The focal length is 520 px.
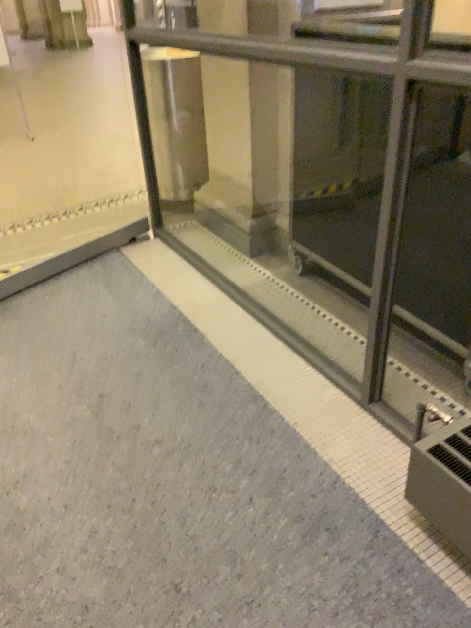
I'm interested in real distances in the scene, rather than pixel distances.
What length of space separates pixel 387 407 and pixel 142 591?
100cm

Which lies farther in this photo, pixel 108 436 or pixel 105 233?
pixel 105 233

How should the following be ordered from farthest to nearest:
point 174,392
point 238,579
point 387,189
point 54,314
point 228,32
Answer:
point 228,32
point 54,314
point 174,392
point 387,189
point 238,579

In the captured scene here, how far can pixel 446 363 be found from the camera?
204cm

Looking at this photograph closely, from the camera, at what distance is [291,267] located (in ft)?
9.22

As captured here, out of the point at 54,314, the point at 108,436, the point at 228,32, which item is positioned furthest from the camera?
the point at 228,32

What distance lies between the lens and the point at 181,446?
1739 millimetres

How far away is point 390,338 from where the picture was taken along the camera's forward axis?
2248 millimetres

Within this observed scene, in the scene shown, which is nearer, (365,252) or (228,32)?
(365,252)

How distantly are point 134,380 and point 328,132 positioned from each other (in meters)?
1.34

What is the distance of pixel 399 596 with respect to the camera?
4.25ft

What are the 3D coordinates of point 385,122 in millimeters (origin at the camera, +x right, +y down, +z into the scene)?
(559, -684, 1926)

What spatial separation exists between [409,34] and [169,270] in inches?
71.0

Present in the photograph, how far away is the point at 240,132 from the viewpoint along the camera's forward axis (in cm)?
288

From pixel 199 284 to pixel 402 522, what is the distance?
5.04ft

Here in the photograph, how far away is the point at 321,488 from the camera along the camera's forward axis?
1571 millimetres

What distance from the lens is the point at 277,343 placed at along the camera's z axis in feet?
7.21

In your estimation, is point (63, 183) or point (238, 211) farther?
point (63, 183)

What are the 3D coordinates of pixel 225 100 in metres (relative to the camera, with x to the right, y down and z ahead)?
(-0.05, -1.17, 2.93)

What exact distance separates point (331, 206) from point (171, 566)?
5.08 feet

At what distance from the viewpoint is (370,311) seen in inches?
68.8

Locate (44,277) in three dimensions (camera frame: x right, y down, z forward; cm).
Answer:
(-103, -16, 281)

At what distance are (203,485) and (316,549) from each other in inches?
15.2
